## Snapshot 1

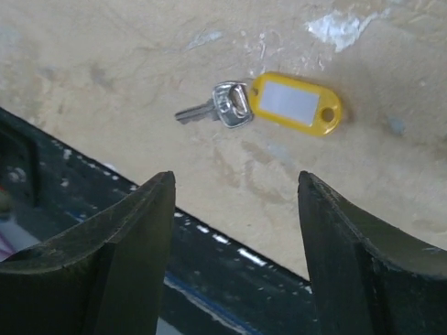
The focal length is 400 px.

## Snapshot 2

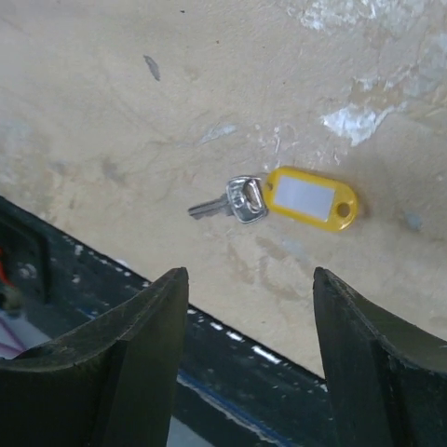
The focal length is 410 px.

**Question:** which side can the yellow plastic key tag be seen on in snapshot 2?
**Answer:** right

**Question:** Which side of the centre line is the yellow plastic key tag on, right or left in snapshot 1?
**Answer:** right

